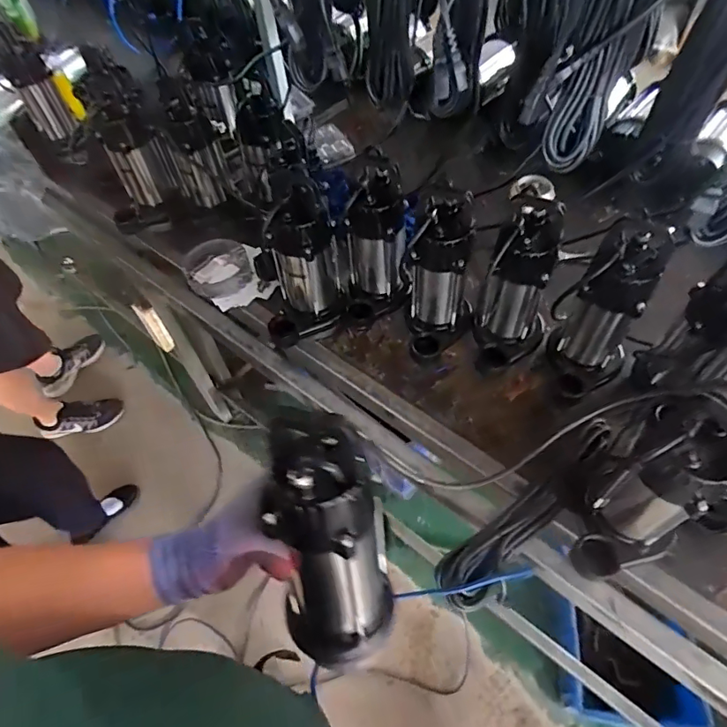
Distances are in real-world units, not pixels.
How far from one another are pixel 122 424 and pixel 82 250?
0.725m

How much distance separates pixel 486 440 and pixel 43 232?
124.3 centimetres

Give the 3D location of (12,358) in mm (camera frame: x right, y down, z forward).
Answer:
(-949, -13, 1339)

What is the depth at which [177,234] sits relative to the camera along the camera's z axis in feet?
3.678

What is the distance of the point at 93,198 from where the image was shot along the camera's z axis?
3.890 feet

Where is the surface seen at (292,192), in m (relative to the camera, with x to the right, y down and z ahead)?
(-0.111, -0.266, 0.771)

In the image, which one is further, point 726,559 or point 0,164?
point 0,164

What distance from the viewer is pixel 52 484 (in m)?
1.095

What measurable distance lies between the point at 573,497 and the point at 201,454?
5.291 ft

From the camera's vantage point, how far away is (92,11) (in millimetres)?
1661

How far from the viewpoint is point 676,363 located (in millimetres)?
711

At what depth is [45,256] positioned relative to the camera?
161.7cm

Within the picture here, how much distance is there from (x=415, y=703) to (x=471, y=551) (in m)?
0.813

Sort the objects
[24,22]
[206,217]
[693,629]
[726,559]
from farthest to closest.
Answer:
[24,22], [206,217], [726,559], [693,629]

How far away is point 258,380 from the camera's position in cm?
158.5

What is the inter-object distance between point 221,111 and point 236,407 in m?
0.889

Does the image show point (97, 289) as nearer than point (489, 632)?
No

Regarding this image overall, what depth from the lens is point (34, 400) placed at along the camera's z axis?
1700 mm

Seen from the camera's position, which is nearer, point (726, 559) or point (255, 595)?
point (726, 559)

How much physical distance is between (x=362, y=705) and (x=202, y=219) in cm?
122.8

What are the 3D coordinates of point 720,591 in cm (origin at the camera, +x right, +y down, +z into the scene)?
(48.6, 31.1, 67.4)

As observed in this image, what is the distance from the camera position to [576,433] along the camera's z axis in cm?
75.5

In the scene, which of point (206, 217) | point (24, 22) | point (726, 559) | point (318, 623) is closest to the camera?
point (318, 623)
